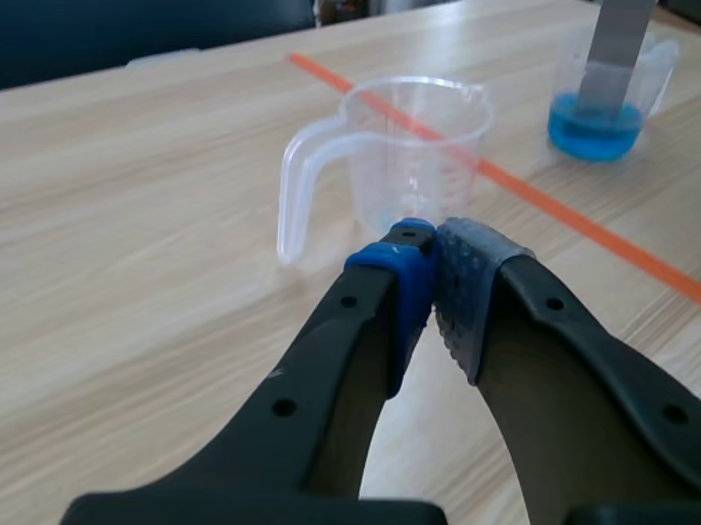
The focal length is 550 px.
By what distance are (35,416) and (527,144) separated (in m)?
0.416

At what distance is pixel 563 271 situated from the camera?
34.8cm

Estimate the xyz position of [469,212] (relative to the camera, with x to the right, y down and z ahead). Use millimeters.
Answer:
(88, -37, 396)

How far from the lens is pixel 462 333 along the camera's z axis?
0.353 feet

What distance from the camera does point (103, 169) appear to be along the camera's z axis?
0.435 m

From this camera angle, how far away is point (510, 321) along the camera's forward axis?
0.290ft

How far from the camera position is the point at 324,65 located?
61.1 cm

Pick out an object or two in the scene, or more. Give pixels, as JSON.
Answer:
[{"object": "empty clear cup", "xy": [400, 159]}]

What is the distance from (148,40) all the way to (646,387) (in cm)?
79.1

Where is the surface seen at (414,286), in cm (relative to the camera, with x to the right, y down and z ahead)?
(1.2, 0.4, 10.1)

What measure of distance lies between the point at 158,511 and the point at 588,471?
2.11 inches

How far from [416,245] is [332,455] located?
0.050 m

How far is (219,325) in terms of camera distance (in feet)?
1.020

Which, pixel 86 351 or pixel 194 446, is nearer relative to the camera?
pixel 194 446

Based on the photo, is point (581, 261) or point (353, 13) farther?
point (353, 13)

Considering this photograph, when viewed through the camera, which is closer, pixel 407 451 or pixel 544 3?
pixel 407 451

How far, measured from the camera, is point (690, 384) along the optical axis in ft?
0.912

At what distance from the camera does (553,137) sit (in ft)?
1.542
